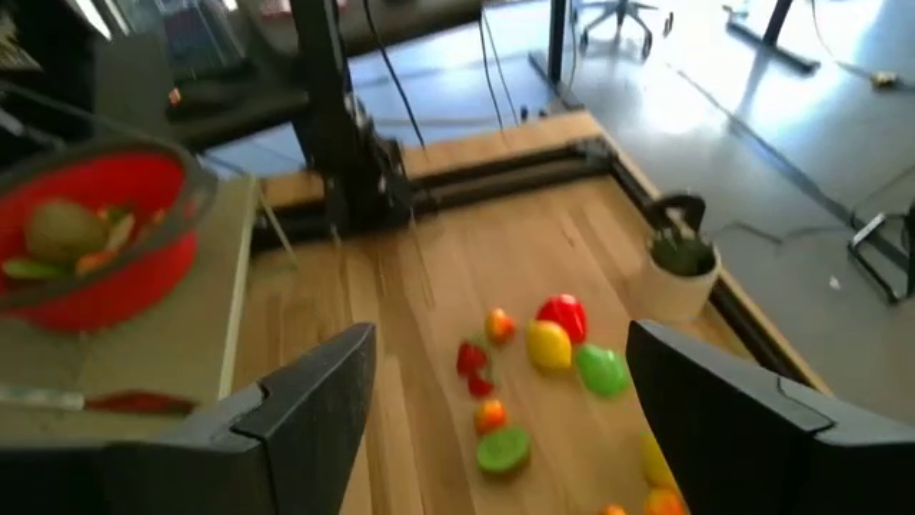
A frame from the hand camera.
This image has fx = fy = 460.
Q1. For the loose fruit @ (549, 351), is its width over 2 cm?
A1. Yep.

